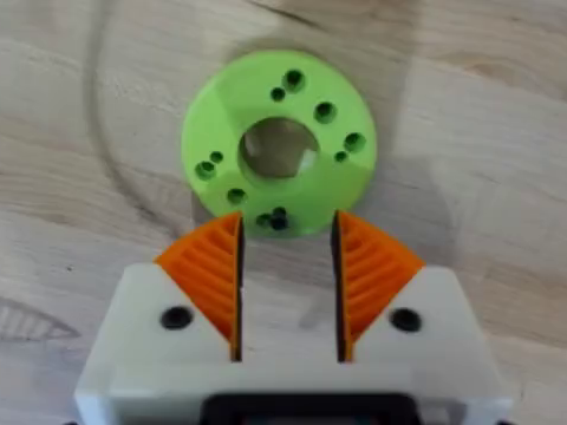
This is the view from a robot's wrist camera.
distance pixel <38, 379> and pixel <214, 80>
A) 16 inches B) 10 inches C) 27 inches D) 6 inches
B)
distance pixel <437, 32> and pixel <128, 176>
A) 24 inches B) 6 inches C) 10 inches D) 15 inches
B)
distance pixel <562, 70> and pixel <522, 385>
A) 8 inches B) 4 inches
A)
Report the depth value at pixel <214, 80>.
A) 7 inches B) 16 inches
A)
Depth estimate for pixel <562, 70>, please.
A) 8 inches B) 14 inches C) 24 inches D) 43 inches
A)
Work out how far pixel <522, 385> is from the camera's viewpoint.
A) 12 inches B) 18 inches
A)
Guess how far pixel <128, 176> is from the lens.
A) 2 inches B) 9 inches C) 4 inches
B)
